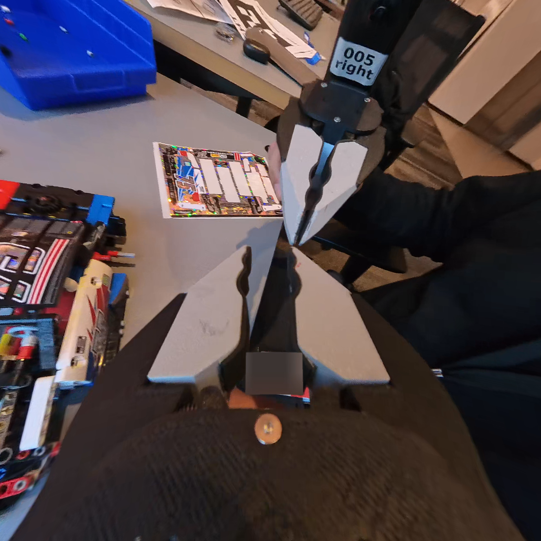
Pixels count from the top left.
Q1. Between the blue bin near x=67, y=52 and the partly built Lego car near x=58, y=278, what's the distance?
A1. 50.6 cm.

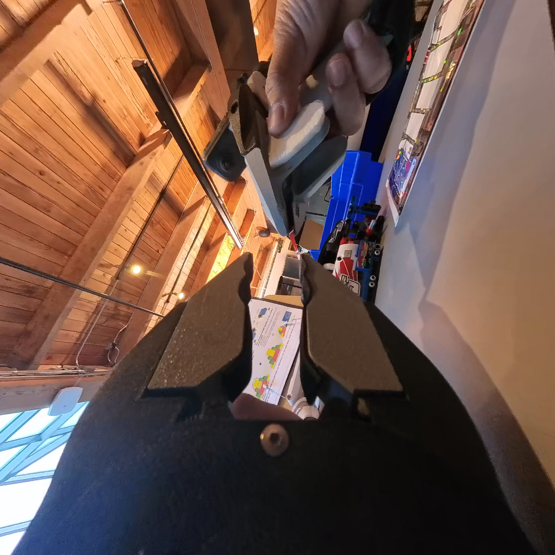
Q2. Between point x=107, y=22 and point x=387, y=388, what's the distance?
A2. 394.8 cm.

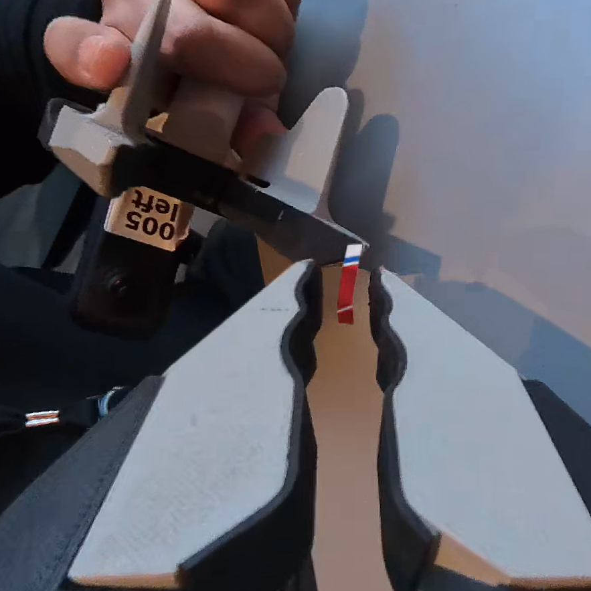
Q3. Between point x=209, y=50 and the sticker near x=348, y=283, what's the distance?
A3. 9.9 cm.

